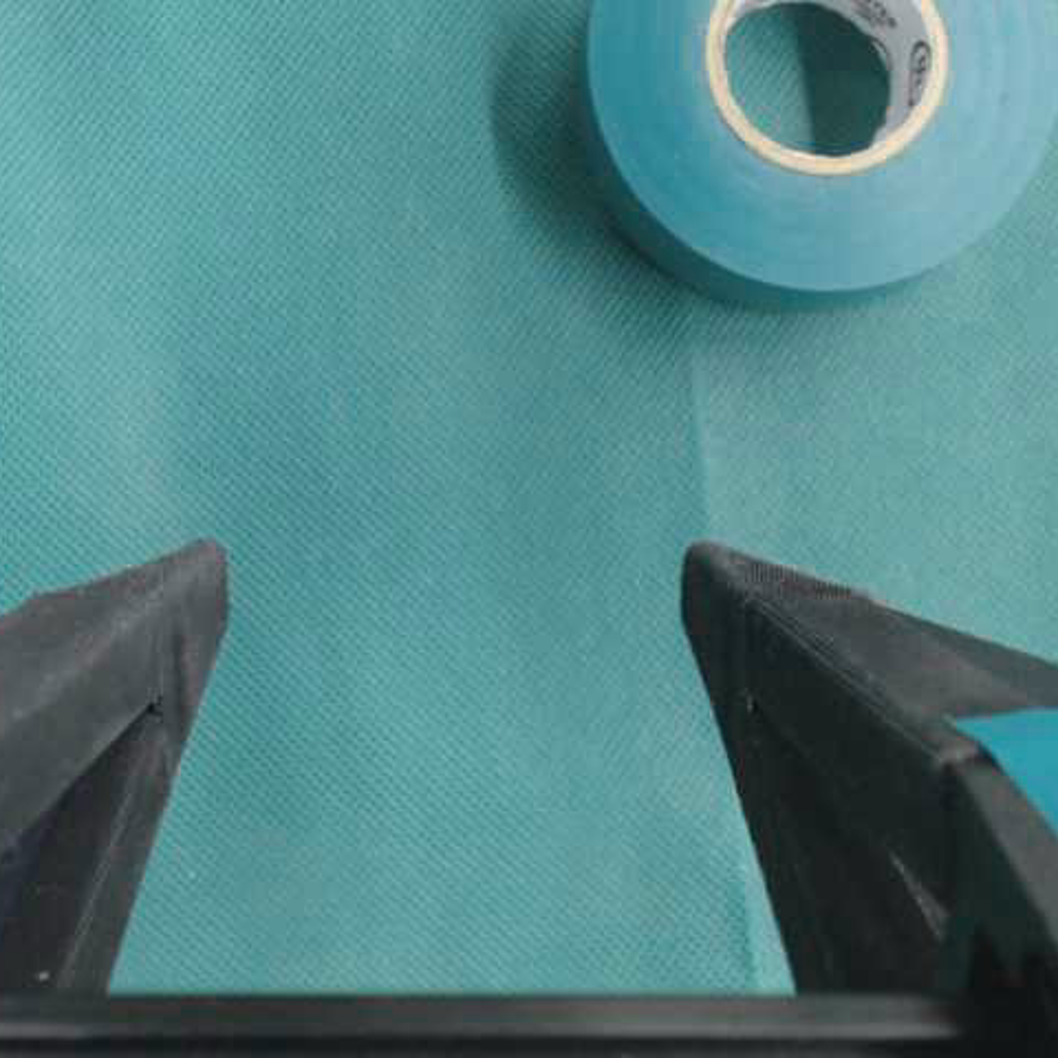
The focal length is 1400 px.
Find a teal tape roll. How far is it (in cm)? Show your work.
Position in the image: (748, 219)
Endpoints: (591, 150), (1043, 150)
Size in the image = 1043 − 591 = 452 px
Actual size ≈ 6.7 cm
Depth = focal length × actual size / size in the image = 1400 × 6.7 / 452 = 20.8 cm
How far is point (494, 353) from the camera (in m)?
0.226
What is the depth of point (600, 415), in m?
0.225
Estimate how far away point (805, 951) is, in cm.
12.7
